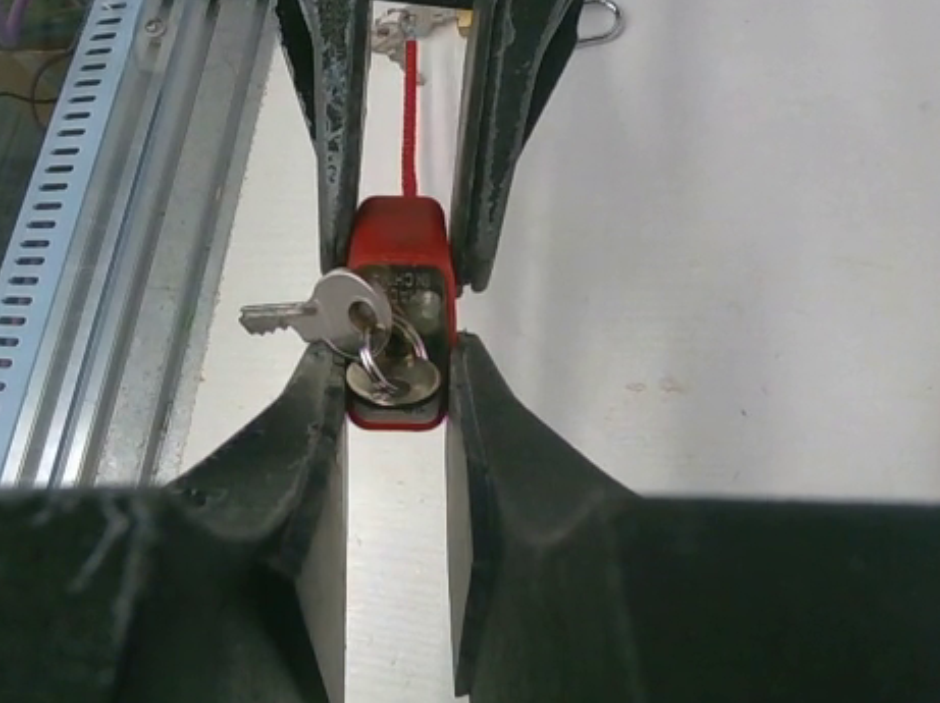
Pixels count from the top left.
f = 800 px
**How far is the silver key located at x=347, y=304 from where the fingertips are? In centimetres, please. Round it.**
3

